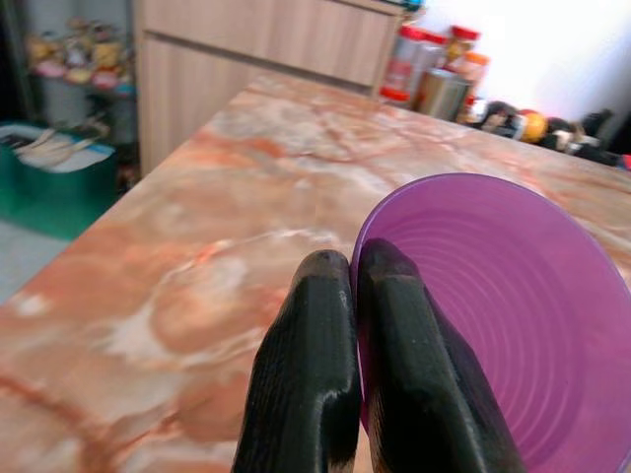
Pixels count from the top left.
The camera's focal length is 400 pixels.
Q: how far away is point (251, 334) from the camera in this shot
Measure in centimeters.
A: 26.0
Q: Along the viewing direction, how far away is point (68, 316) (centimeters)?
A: 23.9
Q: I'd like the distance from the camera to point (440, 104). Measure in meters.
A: 1.165
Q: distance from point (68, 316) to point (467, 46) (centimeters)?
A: 141.4
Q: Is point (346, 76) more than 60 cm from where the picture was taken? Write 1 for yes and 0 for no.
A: 1
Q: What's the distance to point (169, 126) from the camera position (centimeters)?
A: 105.7
